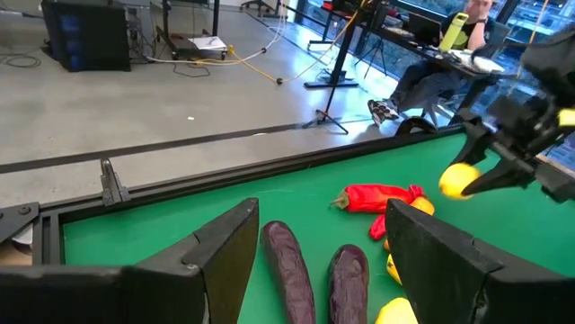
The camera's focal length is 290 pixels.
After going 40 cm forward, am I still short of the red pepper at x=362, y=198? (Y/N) N.
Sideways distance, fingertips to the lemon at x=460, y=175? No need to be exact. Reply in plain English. Lining my fingers up with the lemon at x=460, y=175 takes a sideways move of 22 cm right.
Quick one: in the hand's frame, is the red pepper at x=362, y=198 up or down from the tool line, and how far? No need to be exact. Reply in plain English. For the arm to point straight at the red pepper at x=362, y=198, its up/down shift in gripper coordinates is 12 cm down.
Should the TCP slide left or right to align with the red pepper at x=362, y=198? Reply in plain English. Relative to my fingers, the red pepper at x=362, y=198 is on my right.
